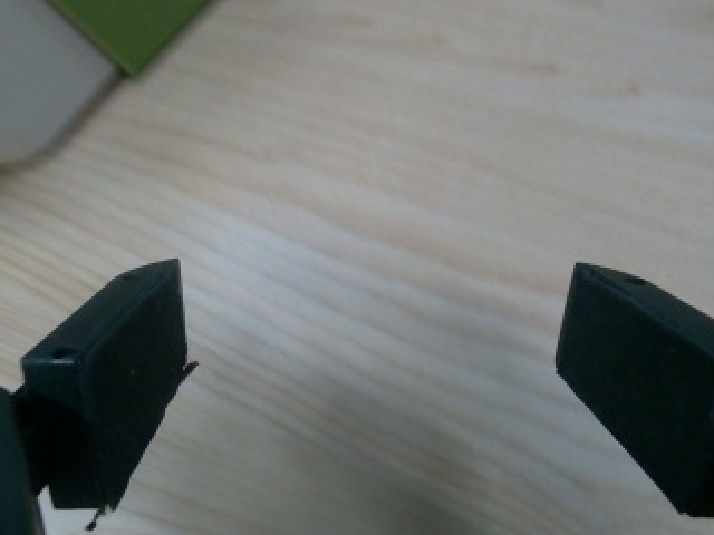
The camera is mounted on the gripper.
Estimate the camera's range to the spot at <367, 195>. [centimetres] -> About 17.1 cm.
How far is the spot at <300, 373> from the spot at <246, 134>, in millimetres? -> About 97 mm.
